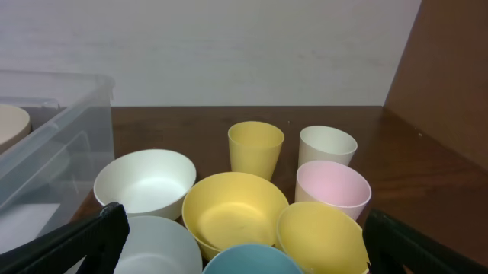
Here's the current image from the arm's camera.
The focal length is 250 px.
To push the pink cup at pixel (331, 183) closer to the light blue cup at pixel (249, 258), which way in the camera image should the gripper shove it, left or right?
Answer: left
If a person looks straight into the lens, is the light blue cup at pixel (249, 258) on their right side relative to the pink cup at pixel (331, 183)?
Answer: yes
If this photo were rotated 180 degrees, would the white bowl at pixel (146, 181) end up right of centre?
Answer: yes
